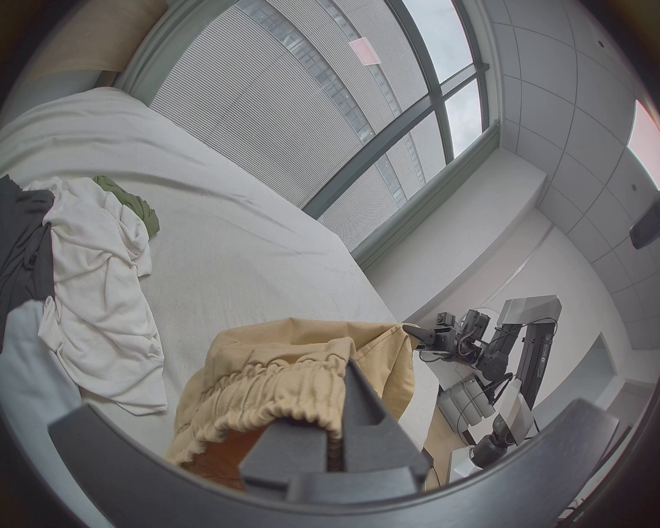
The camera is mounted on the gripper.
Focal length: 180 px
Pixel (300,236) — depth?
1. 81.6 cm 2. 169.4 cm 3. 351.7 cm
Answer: 1
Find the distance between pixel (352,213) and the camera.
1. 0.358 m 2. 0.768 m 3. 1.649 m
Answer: 3
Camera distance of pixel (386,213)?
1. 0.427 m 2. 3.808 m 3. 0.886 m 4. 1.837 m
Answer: 4
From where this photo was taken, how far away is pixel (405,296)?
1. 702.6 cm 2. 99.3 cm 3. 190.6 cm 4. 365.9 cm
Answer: 3
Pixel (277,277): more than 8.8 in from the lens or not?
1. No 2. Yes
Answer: 2
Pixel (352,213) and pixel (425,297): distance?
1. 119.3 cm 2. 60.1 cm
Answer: 1
